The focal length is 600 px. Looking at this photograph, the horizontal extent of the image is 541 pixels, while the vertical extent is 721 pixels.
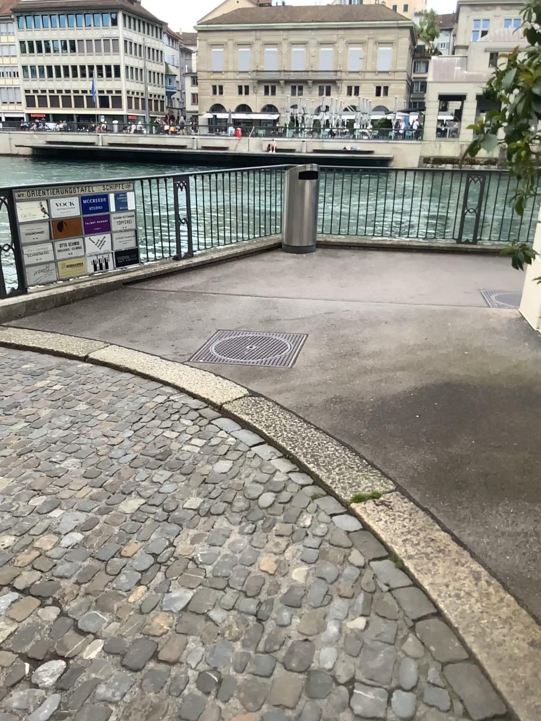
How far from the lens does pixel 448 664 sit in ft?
6.23

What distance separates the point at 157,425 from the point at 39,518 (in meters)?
1.05

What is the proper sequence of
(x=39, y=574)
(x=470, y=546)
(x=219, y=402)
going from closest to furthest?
(x=39, y=574) < (x=470, y=546) < (x=219, y=402)

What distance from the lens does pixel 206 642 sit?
1.98 meters

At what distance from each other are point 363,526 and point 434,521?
1.03 ft

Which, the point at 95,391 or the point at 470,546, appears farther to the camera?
the point at 95,391

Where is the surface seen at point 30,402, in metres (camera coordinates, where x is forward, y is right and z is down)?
(3.91, -1.56, 0.33)

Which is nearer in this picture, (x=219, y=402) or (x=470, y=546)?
(x=470, y=546)

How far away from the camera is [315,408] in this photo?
12.3 feet

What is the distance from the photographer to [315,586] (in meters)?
2.25

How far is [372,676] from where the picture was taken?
1.85 metres

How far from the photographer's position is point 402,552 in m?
2.43

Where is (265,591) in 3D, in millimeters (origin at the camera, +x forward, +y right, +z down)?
(2221, -17, 888)

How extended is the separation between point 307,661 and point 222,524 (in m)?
0.84

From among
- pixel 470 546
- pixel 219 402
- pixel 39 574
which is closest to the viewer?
pixel 39 574

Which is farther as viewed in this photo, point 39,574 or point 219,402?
point 219,402

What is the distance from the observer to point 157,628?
2.05m

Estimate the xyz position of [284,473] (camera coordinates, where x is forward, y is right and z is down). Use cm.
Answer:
(306, 8, 62)

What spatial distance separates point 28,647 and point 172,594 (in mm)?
504

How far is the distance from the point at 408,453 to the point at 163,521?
1.34 m

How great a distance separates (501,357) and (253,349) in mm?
1871

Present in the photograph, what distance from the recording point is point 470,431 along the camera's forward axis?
3.38 metres

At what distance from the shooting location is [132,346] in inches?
192
